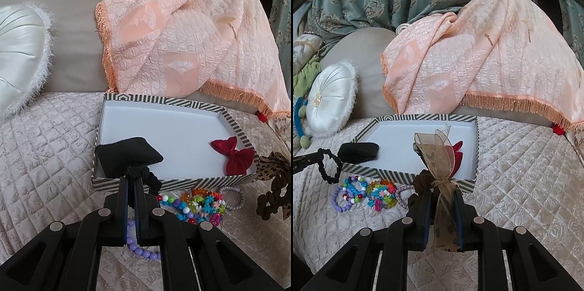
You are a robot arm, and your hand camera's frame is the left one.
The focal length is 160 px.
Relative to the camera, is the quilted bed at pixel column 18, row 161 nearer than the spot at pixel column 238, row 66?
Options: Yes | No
Yes
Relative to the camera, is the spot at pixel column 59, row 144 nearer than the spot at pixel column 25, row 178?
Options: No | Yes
No
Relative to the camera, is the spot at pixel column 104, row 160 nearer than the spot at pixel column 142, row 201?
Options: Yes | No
No
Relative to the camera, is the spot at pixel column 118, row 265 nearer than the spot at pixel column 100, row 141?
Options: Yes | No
Yes
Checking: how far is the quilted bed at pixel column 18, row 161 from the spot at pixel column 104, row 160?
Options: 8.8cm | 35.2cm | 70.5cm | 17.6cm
17.6cm
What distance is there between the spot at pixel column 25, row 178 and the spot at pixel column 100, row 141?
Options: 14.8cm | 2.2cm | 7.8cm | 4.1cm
14.8cm
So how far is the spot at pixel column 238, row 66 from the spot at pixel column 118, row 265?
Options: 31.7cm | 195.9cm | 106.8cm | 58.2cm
58.2cm
